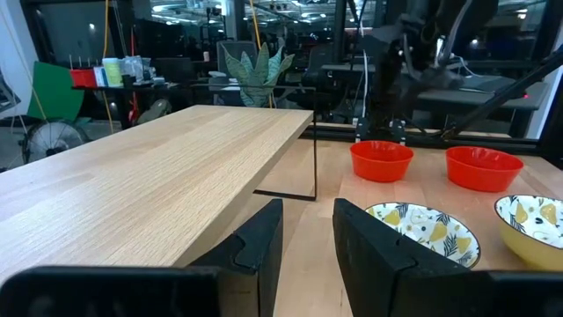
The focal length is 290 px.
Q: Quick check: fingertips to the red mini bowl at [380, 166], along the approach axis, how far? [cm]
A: About 39.2 centimeters.
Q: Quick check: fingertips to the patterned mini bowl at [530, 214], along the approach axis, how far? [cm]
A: About 22.7 centimeters.
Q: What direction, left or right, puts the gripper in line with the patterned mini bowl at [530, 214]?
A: Right.
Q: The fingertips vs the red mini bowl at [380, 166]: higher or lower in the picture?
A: Lower.
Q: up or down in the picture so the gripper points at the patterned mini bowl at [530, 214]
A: Down.
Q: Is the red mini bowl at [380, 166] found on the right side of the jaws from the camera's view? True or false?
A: True.
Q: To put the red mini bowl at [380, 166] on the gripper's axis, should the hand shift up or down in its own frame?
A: Down.
